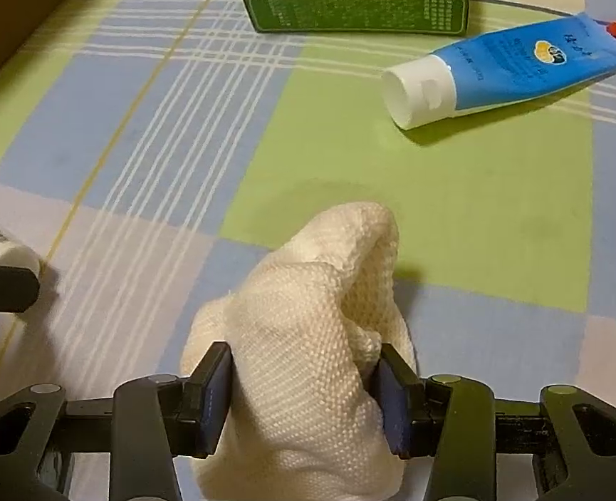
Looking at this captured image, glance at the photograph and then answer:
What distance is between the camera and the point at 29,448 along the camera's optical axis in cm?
6.6

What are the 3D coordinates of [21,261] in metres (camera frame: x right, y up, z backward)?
(-0.117, -0.006, -0.195)

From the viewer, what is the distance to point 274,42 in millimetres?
264

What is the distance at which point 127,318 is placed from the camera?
20.2cm

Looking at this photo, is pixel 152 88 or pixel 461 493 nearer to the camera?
pixel 461 493

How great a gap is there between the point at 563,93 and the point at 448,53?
0.206ft

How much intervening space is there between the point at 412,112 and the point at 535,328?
9.6 centimetres

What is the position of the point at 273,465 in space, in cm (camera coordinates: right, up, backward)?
(-0.8, -5.0, -11.6)

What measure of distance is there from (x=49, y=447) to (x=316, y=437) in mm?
57

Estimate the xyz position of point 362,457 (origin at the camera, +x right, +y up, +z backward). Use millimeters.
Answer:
(12, -46, -112)

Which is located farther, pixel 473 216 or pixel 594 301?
pixel 473 216

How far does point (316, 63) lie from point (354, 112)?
3.9 cm

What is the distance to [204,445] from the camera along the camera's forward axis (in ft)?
0.310

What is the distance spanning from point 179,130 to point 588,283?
0.627ft

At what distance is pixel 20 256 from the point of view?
7.69 inches

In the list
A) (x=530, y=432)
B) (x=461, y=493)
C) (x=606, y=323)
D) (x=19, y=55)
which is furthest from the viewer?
(x=19, y=55)

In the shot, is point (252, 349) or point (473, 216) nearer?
point (252, 349)

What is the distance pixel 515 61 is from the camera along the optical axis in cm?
21.9

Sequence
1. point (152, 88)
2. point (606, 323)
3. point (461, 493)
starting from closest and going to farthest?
point (461, 493), point (606, 323), point (152, 88)

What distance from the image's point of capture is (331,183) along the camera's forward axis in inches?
8.55

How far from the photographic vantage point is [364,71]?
244 mm

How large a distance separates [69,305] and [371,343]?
0.147 meters

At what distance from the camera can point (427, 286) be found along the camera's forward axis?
19.1 cm
